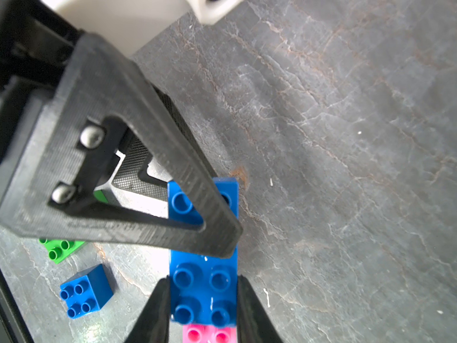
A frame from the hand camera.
Input: Up or down, and how much, to bring the fingers in line with the pink brick seen at <209, 338> in the wrist camera picture? Reply in plain English.
Output: The end-effector-frame vertical offset from the gripper line to the pink brick seen at <209, 338> comes out to 18 mm down.
Input: How far is the top blue brick seen at <202, 292> laterally from where the fingertips are? Reply in plain English.
Output: Relative to the jaws, the side-to-side position of the top blue brick seen at <202, 292> is 1 mm to the left.
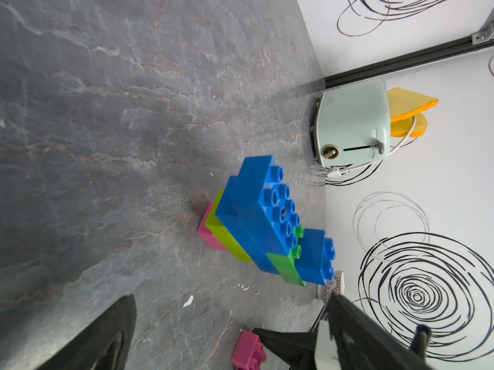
Input: Up or down, and how much, to bring the fingers in line with the loose pink lego brick seen at <248, 350> in the wrist camera picture? Reply in plain English.
Output: The end-effector-frame vertical offset from the gripper line to the loose pink lego brick seen at <248, 350> comes out to 159 mm down.
Input: How far is the loose pink lego brick seen at <248, 350> laterally from where the fingertips are? Reply in plain English.
Output: Relative to the jaws, the side-to-side position of the loose pink lego brick seen at <248, 350> is 20 mm to the right.
